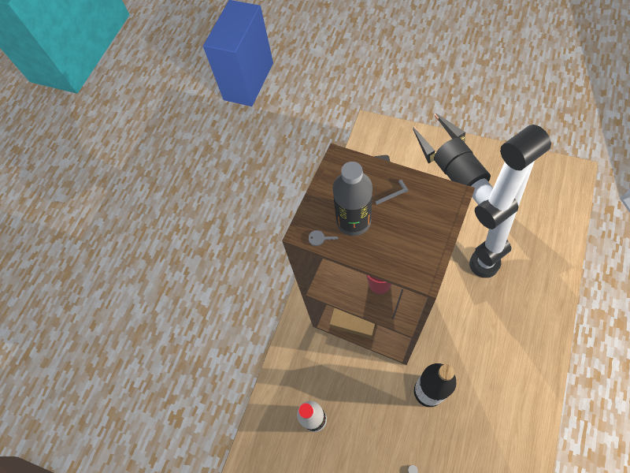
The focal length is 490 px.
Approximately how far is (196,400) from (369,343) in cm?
114.8

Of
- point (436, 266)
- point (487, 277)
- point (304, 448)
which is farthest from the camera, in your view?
point (487, 277)

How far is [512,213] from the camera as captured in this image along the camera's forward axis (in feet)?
3.483

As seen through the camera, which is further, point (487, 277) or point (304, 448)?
point (487, 277)

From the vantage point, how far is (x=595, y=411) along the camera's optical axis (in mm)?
1997

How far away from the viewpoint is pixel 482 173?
1.080m

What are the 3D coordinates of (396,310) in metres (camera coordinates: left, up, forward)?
(-0.175, -0.160, 1.060)

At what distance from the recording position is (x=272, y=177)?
2595mm

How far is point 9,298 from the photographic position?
2.437 m

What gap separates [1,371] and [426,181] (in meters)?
2.291

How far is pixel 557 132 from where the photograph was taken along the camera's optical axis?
2.557 meters

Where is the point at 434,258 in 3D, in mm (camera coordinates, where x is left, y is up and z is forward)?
(-194, -35, 802)

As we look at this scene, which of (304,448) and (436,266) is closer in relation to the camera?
(436,266)

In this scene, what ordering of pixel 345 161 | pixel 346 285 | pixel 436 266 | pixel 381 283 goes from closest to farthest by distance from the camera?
pixel 436 266
pixel 345 161
pixel 381 283
pixel 346 285

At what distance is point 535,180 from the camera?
149.3 cm

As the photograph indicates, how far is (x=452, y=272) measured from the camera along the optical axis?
1.395 m

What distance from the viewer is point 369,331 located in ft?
4.257

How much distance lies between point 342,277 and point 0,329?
2050 millimetres

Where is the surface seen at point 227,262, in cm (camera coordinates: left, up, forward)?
(42.5, -12.9, 241.3)

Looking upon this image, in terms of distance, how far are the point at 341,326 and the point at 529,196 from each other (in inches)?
27.22

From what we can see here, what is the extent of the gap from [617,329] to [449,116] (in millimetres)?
1311

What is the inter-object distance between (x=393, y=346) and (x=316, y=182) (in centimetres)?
61.5

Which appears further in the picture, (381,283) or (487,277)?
(487,277)
